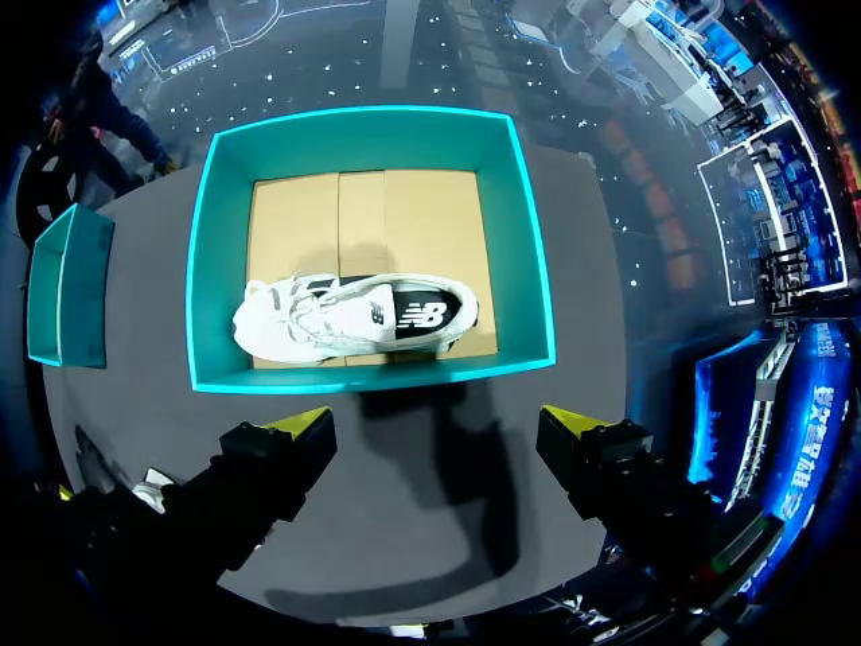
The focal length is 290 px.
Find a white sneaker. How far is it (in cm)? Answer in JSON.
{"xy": [300, 319], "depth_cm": 27.1}
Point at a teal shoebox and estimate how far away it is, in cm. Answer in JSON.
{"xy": [420, 137], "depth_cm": 31.9}
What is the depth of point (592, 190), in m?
0.475
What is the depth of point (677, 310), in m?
1.336
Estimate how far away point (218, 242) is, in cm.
26.3
